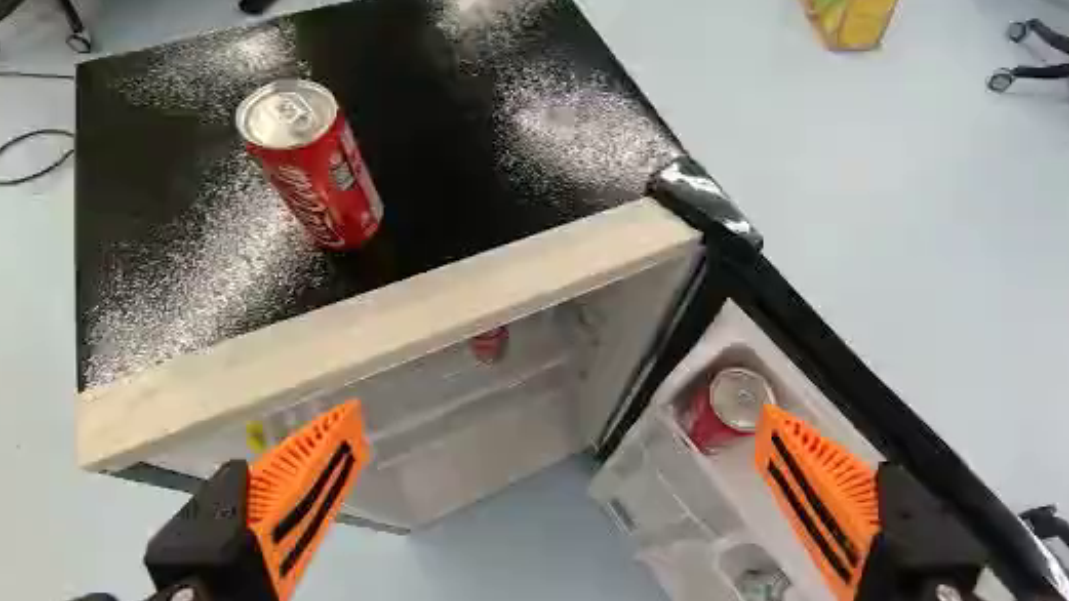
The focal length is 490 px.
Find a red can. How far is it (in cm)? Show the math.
Location: (310, 163)
Edges: (277, 190), (354, 135)
Apparent size = √((354 - 277)² + (190 - 135)²) = 95 px
Actual size ≈ 5.8 cm
Distance = focal length · actual size / apparent size = 490 · 5.8 / 95 = 29.9 cm
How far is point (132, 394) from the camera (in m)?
0.31
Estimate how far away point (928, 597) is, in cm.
10.3
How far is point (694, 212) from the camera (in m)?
0.38
